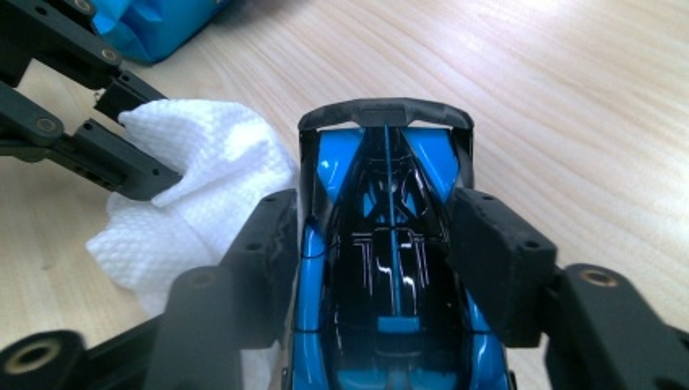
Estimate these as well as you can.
viewer distance to the point at (272,111):
189 millimeters.
the point at (333,317) or the point at (210,62) farther away:
The point at (210,62).
the point at (137,134) camera depth:
136 millimeters.
straight-line distance the point at (210,62) to the point at (346,91):
88 millimeters.
spatial distance the point at (135,202) to the point at (155,225):
15 millimeters.
the point at (346,91) depth from viewpoint:
194 millimeters.
depth to the point at (135,202):
142 millimeters.
